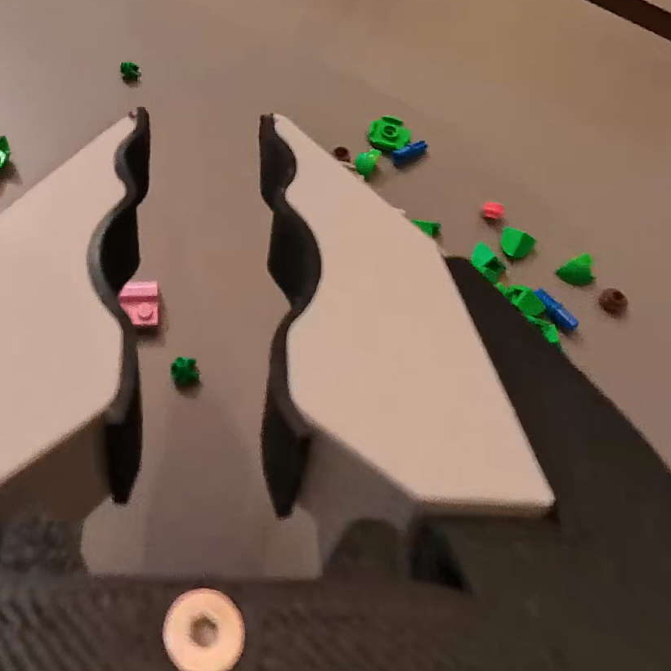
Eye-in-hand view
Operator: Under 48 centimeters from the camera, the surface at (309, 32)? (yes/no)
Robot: yes
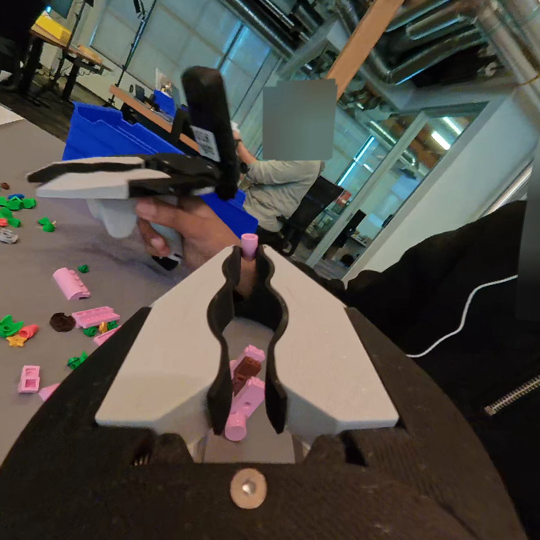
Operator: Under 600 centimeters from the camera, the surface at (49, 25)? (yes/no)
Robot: yes
